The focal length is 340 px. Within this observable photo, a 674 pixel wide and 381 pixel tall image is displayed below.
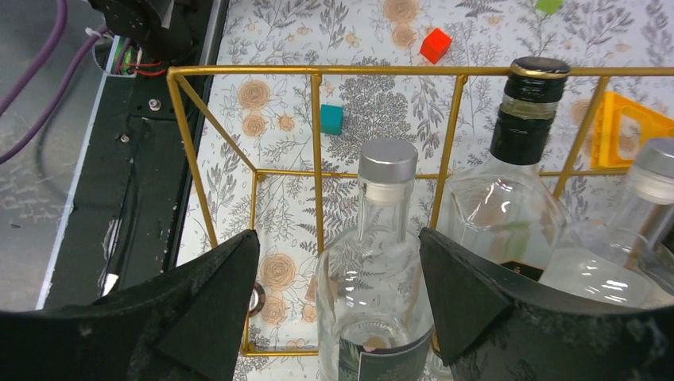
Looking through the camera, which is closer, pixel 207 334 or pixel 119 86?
pixel 207 334

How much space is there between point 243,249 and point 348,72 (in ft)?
0.394

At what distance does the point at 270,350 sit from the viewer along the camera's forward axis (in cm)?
36.1

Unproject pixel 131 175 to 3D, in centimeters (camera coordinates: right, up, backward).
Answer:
(-24.5, 2.3, -40.0)

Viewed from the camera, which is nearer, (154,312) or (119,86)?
(154,312)

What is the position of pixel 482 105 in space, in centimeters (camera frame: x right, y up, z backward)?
(17.3, 10.9, -41.7)

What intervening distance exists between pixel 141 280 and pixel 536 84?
408 mm

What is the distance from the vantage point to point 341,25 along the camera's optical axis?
0.443 meters

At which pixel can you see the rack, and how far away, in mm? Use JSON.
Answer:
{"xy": [316, 159], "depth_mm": 227}

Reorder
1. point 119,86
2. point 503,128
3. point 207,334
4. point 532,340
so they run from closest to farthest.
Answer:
1. point 532,340
2. point 207,334
3. point 503,128
4. point 119,86

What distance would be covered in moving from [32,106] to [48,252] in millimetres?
189

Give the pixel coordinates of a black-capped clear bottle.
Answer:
[509, 199]

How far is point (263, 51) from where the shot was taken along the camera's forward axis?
436 millimetres

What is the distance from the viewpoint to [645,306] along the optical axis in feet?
0.736

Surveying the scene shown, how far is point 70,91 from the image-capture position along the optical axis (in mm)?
427

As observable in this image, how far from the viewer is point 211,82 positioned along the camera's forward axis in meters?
0.432

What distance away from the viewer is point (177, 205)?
0.395 metres

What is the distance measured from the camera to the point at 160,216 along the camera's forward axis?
1.285 ft

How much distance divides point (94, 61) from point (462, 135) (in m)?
0.472
